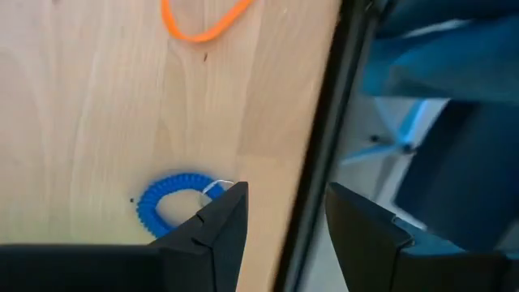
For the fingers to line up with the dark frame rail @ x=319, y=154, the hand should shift 3.0 centimetres right.
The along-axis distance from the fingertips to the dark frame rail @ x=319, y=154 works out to 7.2 centimetres.
